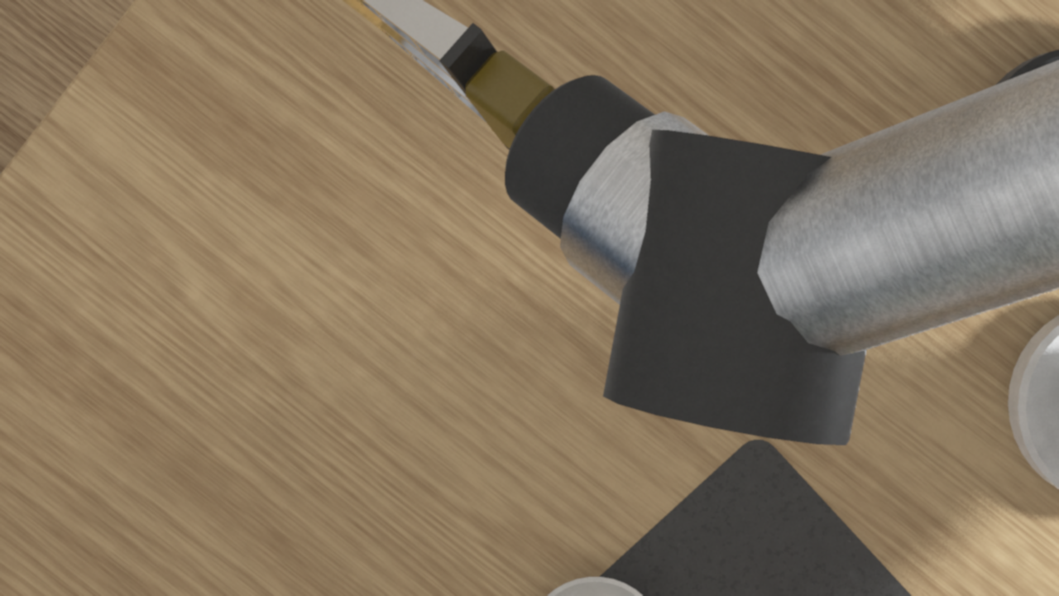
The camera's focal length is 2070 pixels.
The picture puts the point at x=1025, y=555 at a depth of 131 cm.
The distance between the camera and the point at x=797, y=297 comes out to 77 cm.
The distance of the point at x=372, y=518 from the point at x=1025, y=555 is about 41 cm.
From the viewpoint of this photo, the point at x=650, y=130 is 83 cm away.
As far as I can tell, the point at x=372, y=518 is 131 cm from the camera.
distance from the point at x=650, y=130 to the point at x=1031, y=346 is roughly 54 cm
